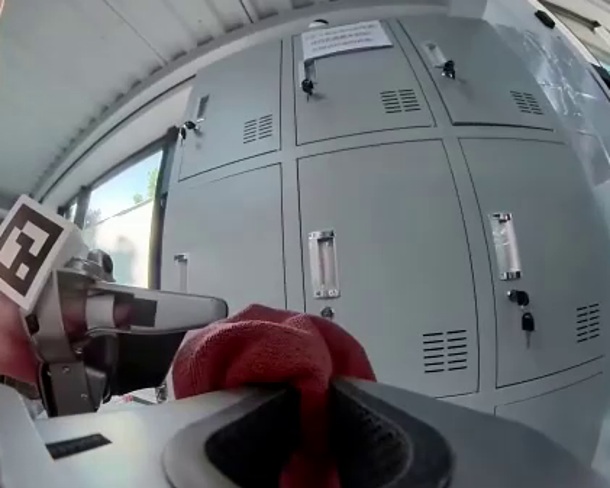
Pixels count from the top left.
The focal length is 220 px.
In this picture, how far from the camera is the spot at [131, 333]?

About 122 millimeters from the camera.

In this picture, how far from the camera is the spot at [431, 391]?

About 250 millimeters from the camera.

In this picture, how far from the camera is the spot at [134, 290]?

About 130 millimeters from the camera.

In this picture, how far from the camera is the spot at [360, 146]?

About 370 millimeters from the camera.

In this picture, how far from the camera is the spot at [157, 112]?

About 1514 millimeters from the camera.

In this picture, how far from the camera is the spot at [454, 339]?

About 261 millimeters from the camera.

